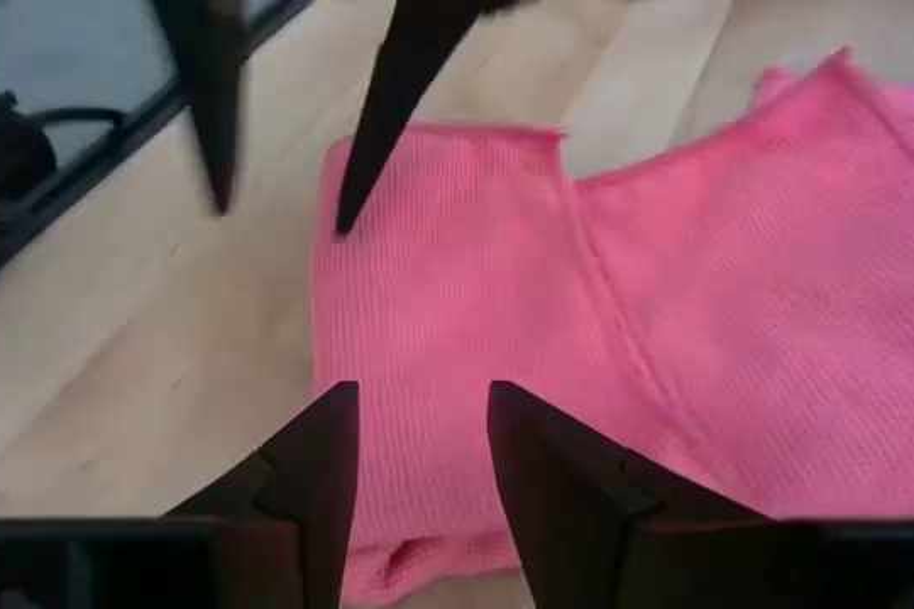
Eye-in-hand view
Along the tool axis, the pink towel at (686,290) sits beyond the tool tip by 7.8 centimeters.
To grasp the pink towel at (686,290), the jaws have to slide right.
